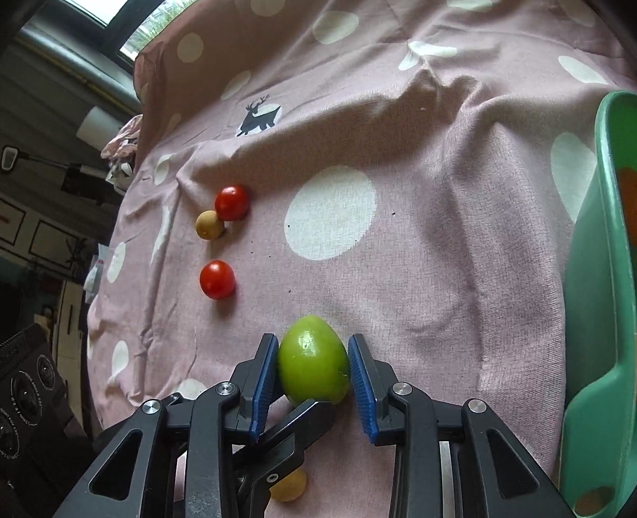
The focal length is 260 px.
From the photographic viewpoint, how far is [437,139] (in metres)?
0.14

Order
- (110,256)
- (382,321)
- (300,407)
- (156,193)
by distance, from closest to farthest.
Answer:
1. (300,407)
2. (382,321)
3. (156,193)
4. (110,256)

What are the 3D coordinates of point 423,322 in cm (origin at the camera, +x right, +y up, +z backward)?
(5.2, -3.0, -11.5)

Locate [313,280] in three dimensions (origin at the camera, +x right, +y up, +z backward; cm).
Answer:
(-0.3, -1.4, -15.8)

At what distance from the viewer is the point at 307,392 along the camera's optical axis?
0.333ft

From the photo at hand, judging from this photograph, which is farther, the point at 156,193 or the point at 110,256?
the point at 110,256

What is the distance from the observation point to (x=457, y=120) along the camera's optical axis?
112mm

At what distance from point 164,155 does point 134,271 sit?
8.31 inches

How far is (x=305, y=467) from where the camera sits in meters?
0.11

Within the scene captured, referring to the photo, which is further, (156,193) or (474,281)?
(156,193)

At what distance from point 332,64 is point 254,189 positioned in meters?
0.19

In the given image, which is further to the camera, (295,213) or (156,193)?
(156,193)

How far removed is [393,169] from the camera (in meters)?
0.16

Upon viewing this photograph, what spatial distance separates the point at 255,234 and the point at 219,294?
5.5 centimetres

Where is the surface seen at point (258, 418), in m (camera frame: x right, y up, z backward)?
(-0.019, -0.051, -0.069)

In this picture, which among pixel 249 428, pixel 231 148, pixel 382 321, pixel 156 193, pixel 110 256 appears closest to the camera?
pixel 249 428

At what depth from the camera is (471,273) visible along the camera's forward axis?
100 mm

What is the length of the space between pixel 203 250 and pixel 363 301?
0.530 ft

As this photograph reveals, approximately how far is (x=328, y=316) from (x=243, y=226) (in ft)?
0.37

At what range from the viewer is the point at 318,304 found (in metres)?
0.15

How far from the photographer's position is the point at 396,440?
0.06 m

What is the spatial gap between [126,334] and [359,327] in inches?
12.01

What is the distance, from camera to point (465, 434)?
0.184 ft
